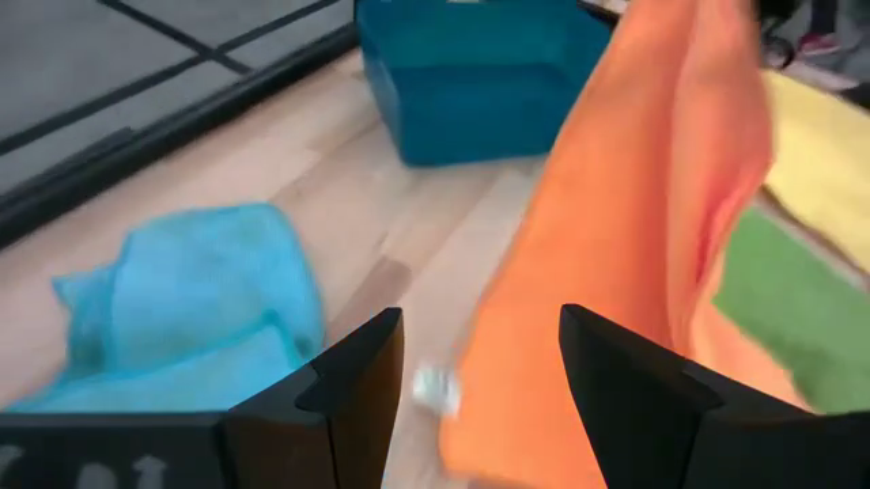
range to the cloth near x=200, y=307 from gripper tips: 7.3 inches
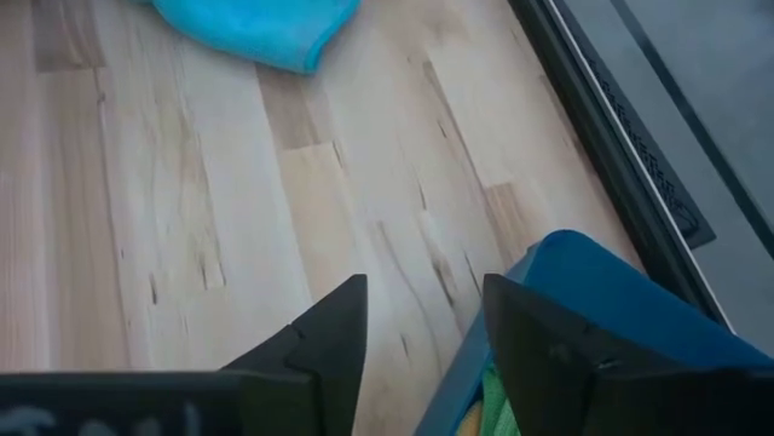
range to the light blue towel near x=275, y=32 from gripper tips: 8.9 inches
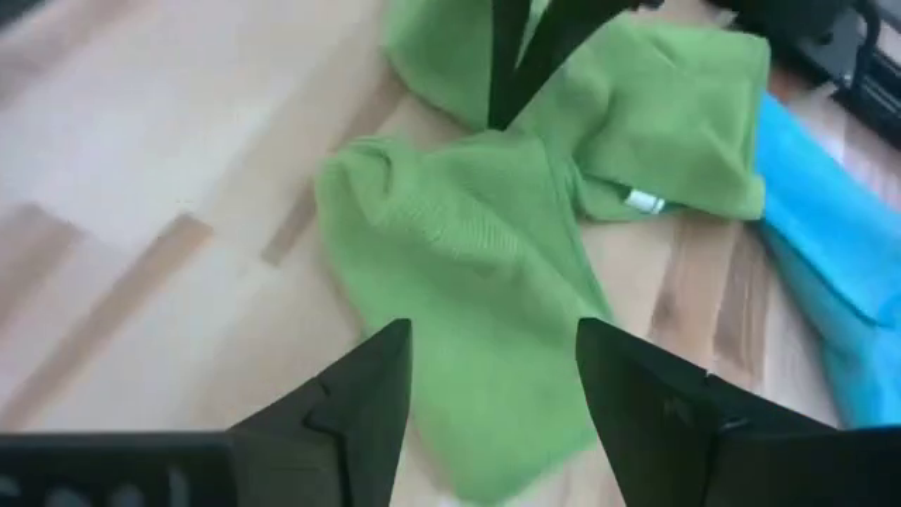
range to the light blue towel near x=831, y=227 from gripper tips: 12.4 inches
